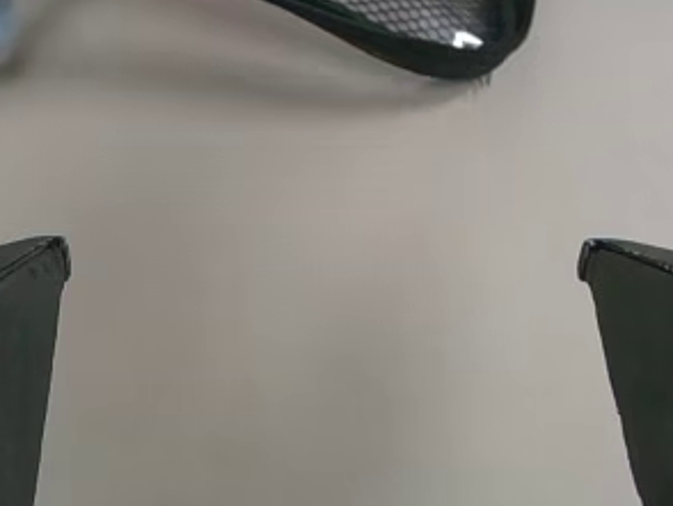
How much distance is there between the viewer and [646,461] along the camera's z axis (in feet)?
0.303

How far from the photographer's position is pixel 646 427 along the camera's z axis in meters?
0.092

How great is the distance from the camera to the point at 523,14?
0.791 feet

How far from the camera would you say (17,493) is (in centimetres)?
8.0

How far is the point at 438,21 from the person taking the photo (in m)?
0.233
